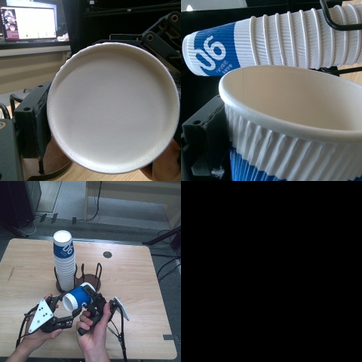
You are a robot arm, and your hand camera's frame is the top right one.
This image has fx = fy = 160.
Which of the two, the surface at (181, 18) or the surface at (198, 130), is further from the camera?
the surface at (181, 18)
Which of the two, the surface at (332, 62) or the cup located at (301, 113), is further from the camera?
the surface at (332, 62)
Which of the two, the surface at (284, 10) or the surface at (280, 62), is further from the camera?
the surface at (284, 10)
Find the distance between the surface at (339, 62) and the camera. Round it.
0.20 meters
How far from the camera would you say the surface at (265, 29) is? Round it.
0.19 meters
